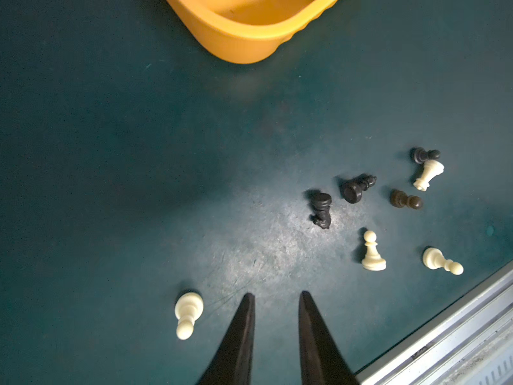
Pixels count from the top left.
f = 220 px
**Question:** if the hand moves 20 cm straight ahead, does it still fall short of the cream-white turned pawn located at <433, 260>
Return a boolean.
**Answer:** False

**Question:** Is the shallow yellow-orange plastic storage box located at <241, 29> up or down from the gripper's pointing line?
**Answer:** Up

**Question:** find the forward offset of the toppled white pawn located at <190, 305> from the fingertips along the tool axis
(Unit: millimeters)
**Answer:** ~48 mm

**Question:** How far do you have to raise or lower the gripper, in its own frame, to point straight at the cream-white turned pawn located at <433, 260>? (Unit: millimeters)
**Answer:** Down by 75 mm

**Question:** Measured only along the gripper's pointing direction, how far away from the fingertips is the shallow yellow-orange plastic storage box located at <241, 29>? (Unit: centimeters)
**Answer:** ~6.7 cm

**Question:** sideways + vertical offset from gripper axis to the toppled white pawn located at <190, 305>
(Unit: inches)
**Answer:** Left by 2.6 in; down by 2.5 in

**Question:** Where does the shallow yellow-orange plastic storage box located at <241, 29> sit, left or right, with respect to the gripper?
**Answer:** Left

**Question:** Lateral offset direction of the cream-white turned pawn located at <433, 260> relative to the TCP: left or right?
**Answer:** Right

